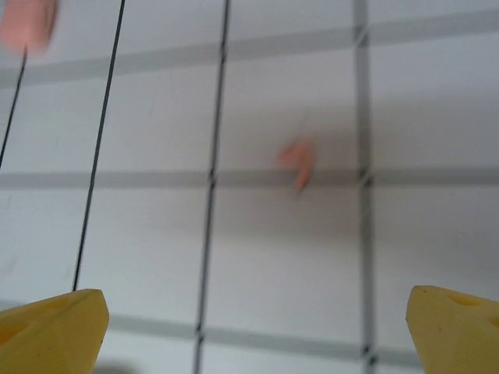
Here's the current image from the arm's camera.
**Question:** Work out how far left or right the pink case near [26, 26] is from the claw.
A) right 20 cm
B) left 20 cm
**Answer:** B) left 20 cm

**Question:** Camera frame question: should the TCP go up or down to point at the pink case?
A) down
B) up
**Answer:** B) up

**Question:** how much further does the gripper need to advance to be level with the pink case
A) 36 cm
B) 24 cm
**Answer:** B) 24 cm

